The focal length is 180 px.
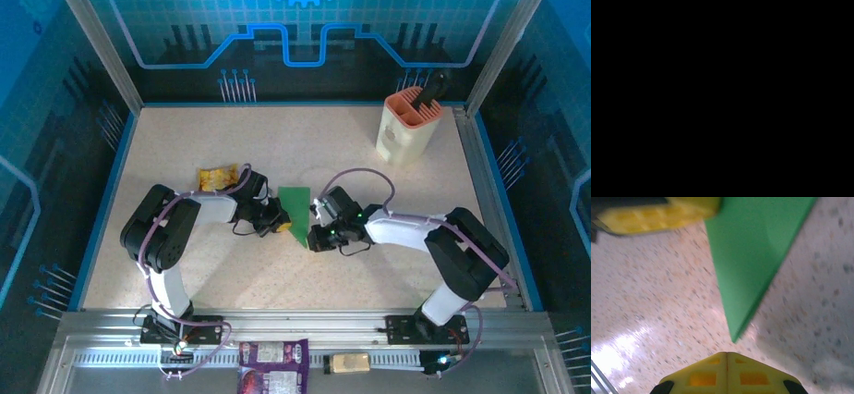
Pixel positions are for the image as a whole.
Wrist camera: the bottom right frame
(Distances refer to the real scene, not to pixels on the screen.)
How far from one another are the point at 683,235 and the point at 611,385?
21.8 centimetres

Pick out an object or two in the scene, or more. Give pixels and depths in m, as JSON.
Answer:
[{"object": "table", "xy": [634, 312], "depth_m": 0.177}]

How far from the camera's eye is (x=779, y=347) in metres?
0.10

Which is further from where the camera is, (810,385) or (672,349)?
(672,349)

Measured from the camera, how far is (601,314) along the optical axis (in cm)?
21.7

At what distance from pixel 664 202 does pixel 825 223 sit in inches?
2.91

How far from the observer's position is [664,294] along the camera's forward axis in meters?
0.15

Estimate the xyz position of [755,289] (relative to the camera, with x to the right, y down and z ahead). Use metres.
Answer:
(0.019, -0.003, 0.104)

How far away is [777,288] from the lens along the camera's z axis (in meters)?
0.10

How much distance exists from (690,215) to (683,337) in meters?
0.09

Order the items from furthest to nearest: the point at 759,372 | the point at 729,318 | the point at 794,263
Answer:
the point at 729,318 → the point at 794,263 → the point at 759,372

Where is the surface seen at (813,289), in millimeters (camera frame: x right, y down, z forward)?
(46, -3, 89)

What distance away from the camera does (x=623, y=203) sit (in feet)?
0.23

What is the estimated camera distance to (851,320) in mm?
81

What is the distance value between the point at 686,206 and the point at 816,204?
0.06 meters

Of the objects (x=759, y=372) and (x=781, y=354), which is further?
(x=781, y=354)

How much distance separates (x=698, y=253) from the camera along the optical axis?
0.410ft

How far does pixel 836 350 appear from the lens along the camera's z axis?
0.09 metres
